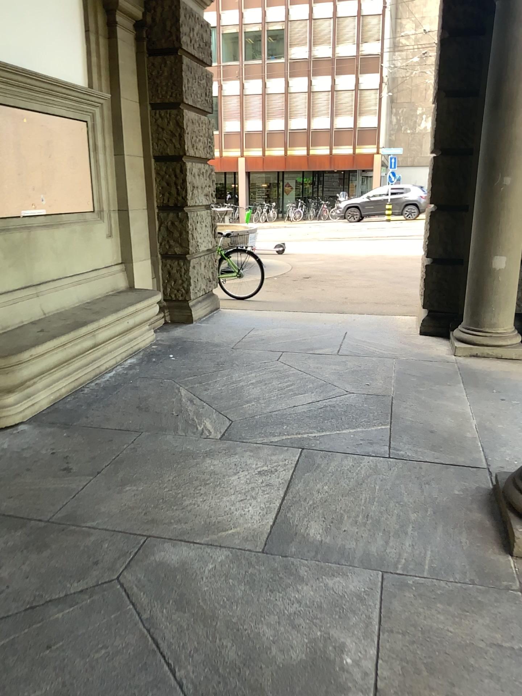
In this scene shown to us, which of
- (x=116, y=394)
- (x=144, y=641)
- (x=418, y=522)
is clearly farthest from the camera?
(x=116, y=394)

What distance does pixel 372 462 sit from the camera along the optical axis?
3.14 meters

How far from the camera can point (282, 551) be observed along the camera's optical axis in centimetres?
237

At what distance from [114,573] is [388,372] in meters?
2.91

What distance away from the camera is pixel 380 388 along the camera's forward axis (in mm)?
4234

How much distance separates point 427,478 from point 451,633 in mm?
1074

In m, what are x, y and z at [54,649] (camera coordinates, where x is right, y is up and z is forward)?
(-0.66, -1.00, 1.87)

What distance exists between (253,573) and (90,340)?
104 inches

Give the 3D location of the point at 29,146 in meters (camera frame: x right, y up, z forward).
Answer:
(-1.69, 1.43, 4.27)

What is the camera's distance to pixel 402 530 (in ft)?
8.25

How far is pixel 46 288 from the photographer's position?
445 centimetres

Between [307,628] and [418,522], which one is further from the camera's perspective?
[418,522]

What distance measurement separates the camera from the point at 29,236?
14.1ft

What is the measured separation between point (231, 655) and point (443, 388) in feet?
9.43

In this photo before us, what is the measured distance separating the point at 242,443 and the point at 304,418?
0.53 metres

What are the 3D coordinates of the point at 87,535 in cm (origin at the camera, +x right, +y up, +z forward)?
(-74, -83, 247)

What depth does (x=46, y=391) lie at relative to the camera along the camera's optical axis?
3.92 meters

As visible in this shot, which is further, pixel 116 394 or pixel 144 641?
pixel 116 394

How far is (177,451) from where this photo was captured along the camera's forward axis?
3256 millimetres

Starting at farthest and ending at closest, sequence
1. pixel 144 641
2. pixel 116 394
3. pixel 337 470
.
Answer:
pixel 116 394
pixel 337 470
pixel 144 641

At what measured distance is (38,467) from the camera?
307 cm

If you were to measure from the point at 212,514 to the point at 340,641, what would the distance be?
0.90m
